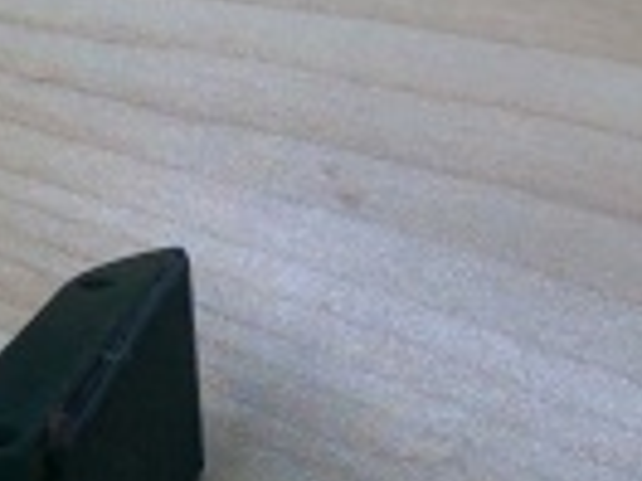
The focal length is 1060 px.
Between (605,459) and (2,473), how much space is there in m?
0.06

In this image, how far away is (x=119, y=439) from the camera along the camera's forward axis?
0.07 metres

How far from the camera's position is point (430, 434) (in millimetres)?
105

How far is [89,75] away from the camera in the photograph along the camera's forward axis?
0.13m

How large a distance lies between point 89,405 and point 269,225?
0.172 ft

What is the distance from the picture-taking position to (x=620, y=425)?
10.4 cm

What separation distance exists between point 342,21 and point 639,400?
60 millimetres

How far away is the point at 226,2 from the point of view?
0.452 ft

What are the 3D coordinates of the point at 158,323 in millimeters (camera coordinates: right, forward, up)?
(-12, 84, -7)

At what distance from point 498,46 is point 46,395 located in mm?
80

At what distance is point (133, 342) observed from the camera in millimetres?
78

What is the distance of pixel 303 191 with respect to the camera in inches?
4.80

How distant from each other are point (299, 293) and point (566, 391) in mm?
30

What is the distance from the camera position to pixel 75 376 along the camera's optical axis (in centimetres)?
7.1

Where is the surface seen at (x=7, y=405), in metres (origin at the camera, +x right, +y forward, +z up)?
(-0.019, 0.068, -0.010)

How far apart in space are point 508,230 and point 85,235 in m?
0.05

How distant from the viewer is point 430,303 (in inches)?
4.45

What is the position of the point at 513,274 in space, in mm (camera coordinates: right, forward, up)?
(21, 114, -4)
